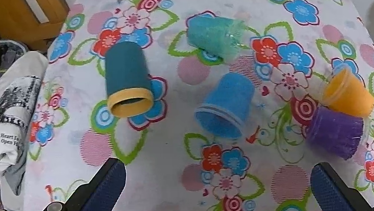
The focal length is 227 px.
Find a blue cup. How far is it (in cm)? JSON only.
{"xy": [226, 105], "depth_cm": 27.2}
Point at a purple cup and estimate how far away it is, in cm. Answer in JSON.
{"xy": [334, 132], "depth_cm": 27.8}
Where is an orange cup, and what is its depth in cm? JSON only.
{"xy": [349, 93], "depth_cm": 29.9}
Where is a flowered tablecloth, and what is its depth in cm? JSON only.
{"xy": [236, 207], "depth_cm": 28.3}
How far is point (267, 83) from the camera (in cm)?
37.0
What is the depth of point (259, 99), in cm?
35.6
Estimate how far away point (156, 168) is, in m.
0.301
